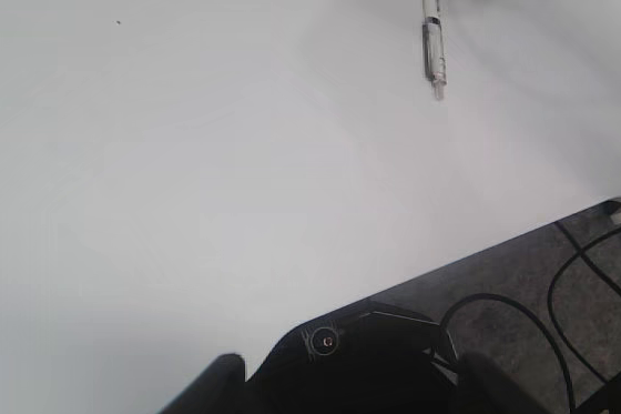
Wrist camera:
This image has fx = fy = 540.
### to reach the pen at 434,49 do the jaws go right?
Yes

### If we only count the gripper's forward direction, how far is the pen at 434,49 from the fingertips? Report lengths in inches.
Close to 13.8 in.

